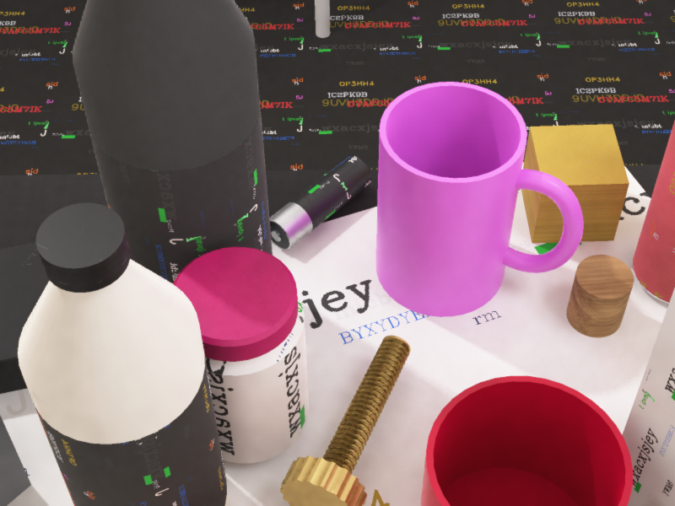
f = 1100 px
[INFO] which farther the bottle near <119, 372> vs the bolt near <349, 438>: The bolt
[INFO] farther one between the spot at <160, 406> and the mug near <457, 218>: The mug near <457, 218>
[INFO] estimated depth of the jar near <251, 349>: 0.47 m
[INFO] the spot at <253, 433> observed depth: 0.52 m
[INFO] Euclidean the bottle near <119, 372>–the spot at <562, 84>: 1.75 m
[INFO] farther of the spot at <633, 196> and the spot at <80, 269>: The spot at <633, 196>
